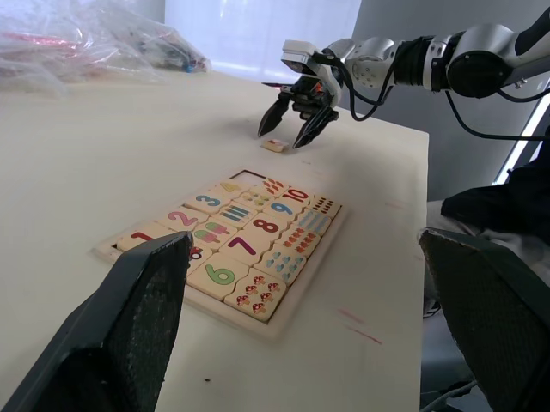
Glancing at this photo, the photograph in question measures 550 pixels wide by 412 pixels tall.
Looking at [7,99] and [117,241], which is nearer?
[117,241]

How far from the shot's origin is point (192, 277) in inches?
8.08

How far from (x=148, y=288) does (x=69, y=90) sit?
0.531m

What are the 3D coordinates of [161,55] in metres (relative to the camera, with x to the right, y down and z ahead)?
(-0.263, -0.349, 0.774)

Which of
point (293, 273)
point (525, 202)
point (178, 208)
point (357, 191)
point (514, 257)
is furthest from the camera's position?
point (525, 202)

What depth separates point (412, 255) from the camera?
0.291 metres

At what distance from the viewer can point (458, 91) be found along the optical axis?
0.415m

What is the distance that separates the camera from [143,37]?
763 millimetres

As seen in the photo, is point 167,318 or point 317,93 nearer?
point 167,318

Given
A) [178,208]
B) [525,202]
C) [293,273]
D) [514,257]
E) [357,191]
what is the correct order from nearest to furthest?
[514,257] → [293,273] → [178,208] → [357,191] → [525,202]

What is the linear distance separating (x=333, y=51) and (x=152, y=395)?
0.498 metres

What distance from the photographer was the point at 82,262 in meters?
0.200

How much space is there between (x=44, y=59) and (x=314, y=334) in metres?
0.532

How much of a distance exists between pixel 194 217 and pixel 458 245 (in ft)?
0.686

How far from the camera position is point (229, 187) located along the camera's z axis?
0.321 metres

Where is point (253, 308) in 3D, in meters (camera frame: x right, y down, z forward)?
(-0.012, 0.059, 0.194)

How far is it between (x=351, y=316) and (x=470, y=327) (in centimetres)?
14.1

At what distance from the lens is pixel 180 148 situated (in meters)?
0.392

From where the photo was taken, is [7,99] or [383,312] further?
[7,99]

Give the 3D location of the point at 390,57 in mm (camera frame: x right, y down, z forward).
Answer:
(159, -205, 459)

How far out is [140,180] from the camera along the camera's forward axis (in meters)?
0.303

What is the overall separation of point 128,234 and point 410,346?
0.631ft

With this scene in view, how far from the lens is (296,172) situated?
0.406 meters
